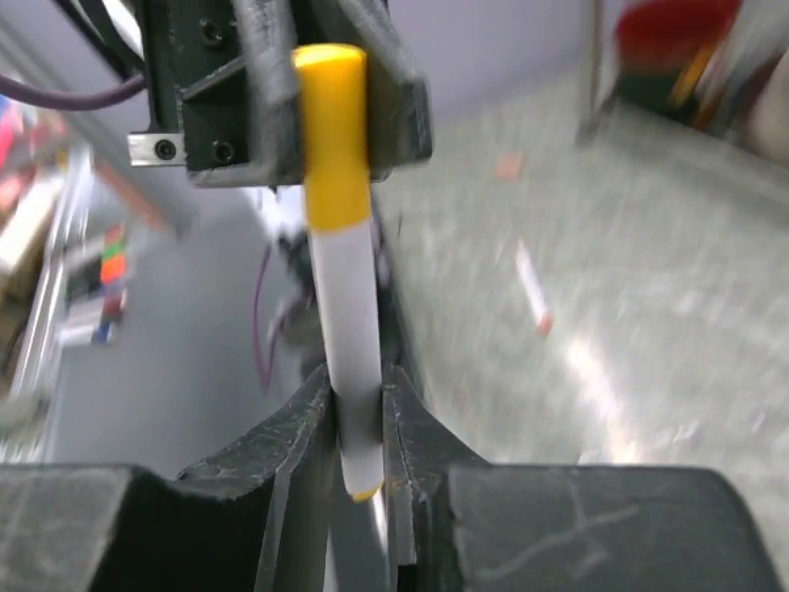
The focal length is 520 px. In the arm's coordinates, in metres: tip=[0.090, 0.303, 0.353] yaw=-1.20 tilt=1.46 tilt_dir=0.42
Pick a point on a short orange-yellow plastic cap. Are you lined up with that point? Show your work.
Short orange-yellow plastic cap: at (331, 131)
Where the gripper would land if lowered vertically: (525, 551)
Error right in the picture: about 0.026 m (measured in the arm's xy plane; from this camera angle, the point appears left of the landing spot)
Error up in the picture: about 0.007 m
Picture right, in the arm's axes = (cos(yaw), sin(yaw)) = (cos(-1.20), sin(-1.20)) = (0.362, -0.932)
Picture up, in the arm's axes = (-sin(yaw), cos(yaw)) = (0.932, 0.362)
Move = error right * picture right + error up * picture up = 0.026 * (0.362, -0.932) + 0.007 * (0.932, 0.362) = (0.016, -0.022) m
New position = tip + move = (0.090, 0.303) + (0.016, -0.022) = (0.106, 0.281) m
Distance to move = sqrt(0.016^2 + (-0.022)^2) = 0.027 m
Lined up (within 0.02 m)? 0.027 >= 0.02, so no
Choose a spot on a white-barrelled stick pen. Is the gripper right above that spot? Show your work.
White-barrelled stick pen: at (347, 328)
Where the gripper would land if lowered vertically: (525, 551)
Error right in the picture: about 0.012 m (measured in the arm's xy plane; from this camera angle, the point appears left of the landing spot)
Error up in the picture: about -0.006 m (measured in the arm's xy plane; from this camera angle, the point appears above the landing spot)
Picture right, in the arm's axes = (cos(yaw), sin(yaw)) = (cos(-1.20), sin(-1.20)) = (0.362, -0.932)
Picture up, in the arm's axes = (-sin(yaw), cos(yaw)) = (0.932, 0.362)
Move = error right * picture right + error up * picture up = 0.012 * (0.362, -0.932) + (-0.006) * (0.932, 0.362) = (-0.001, -0.013) m
New position = tip + move = (0.090, 0.303) + (-0.001, -0.013) = (0.089, 0.290) m
Distance to move = sqrt((-0.001)^2 + (-0.013)^2) = 0.013 m
Lined up (within 0.02 m)? 0.013 < 0.02, so yes
